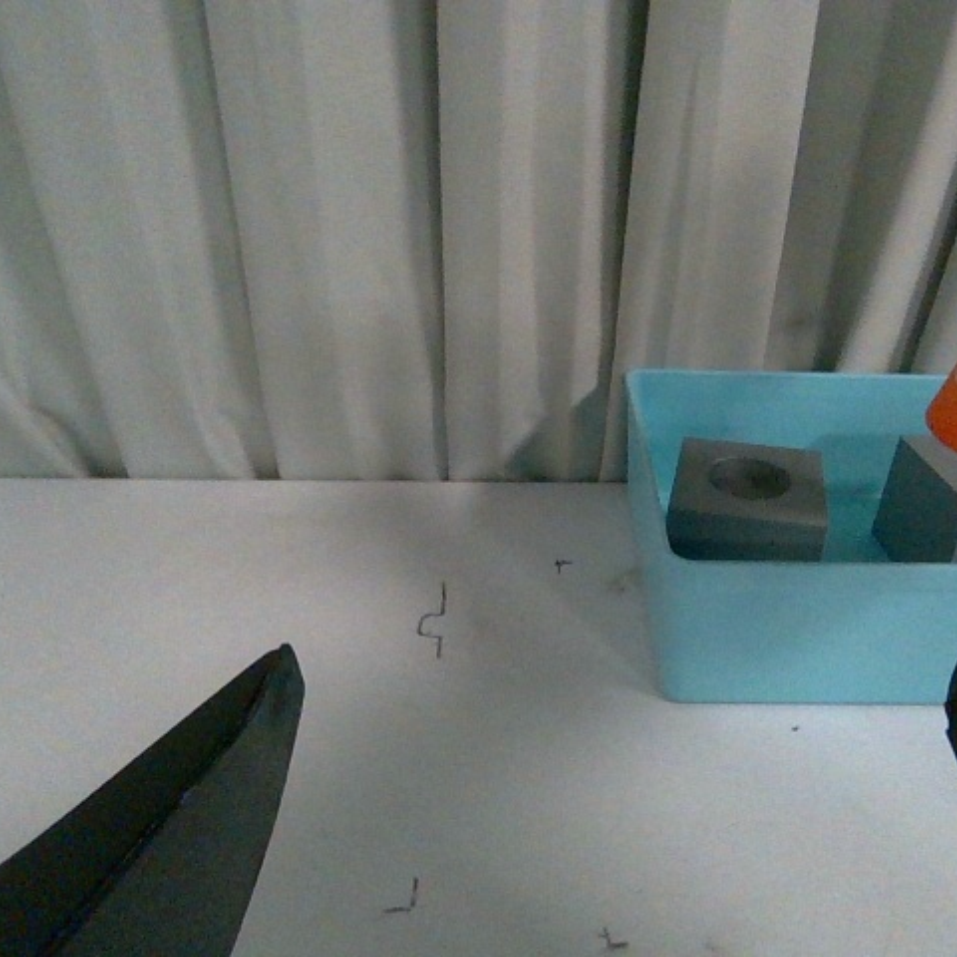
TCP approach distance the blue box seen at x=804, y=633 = 9 inches
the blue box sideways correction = right: 5 inches
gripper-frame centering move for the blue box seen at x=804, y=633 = right: 5 inches / down: 8 inches
